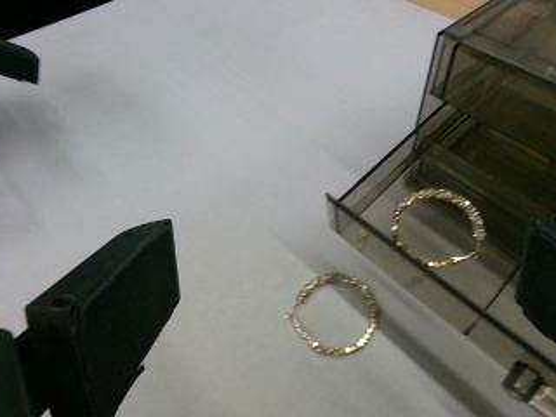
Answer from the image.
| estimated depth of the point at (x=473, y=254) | 7.9 inches |
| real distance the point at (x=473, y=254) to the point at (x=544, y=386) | 3.5 inches |
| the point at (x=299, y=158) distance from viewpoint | 10.5 inches |
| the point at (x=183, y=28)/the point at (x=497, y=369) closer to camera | The point at (x=497, y=369) |
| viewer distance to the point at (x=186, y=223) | 9.7 inches |
